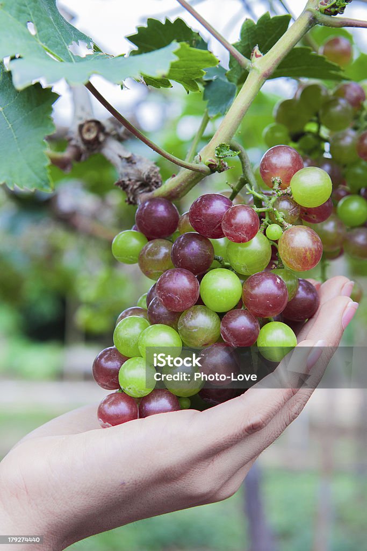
Depth to the single grape at <265, 294>, please. In centimetres, please. 34.5
What is the distance between the camera and the grape stem at <143, 137> (centimetres)? 35.9
What depth would a depth sensor at the camera report for the surface at <269, 354> (centimetres)? 34.8
I'd like to know the distance between the green grape at <250, 255> and the grape stem at <143, 137>. In centimetres, please. 7.2
